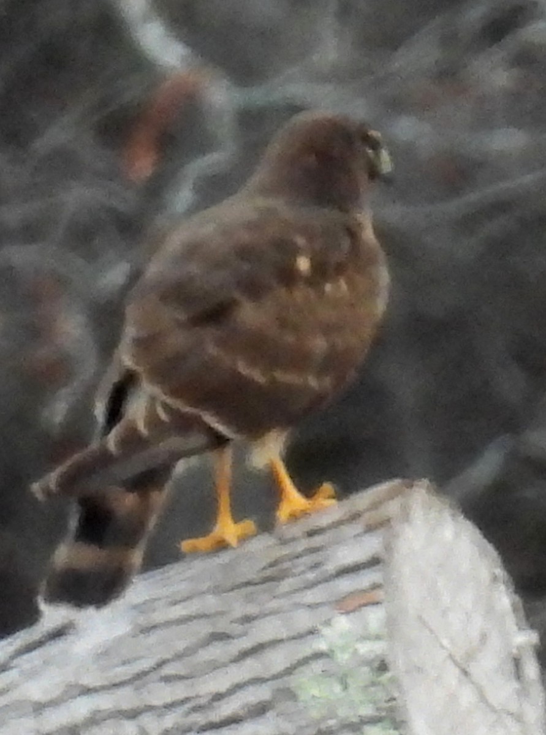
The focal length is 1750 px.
Q1. Depth of the bird from the viewer? Answer in a sentence.
A1. The picture puts the bird at a depth of 1.20m.

Q2. For this image, determine the depth of the surface at (441, 559). Answer in a sentence.
A2. The surface at (441, 559) lies at roughly 1.18m from the camera.

Q3. I'd like the distance from the camera to the surface at (482, 366). Answer in a sentence.
A3. Seen from the camera, the surface at (482, 366) lies at a depth of 1.72m.

Q4. How far does the camera sit from the surface at (497, 500)? Answer in a sentence.
A4. From where the picture was taken, the surface at (497, 500) is about 1.71m away.

Q5. Estimate the distance between the camera and the surface at (364, 593). Answer in a sentence.
A5. In this image, the depth of the surface at (364, 593) is roughly 1.13m.

Q6. In the actual world, the surface at (482, 366) is how far from the bird seen at (230, 349)? Answer in a sentence.
A6. The real-world distance between the surface at (482, 366) and the bird seen at (230, 349) is approximately 0.57m.

